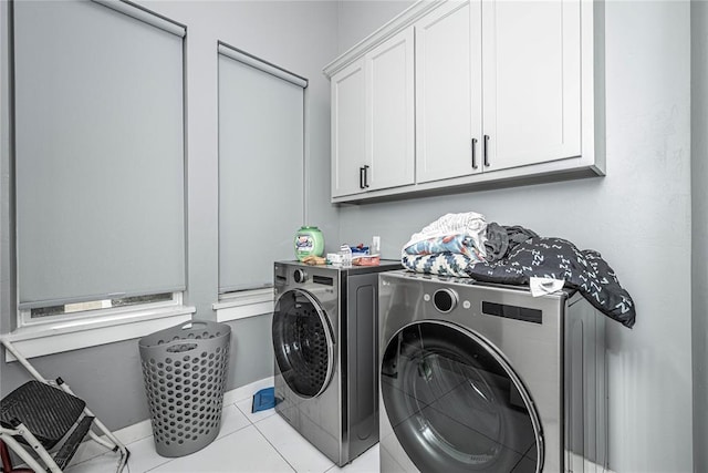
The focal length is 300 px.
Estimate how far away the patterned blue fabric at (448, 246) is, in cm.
117.0
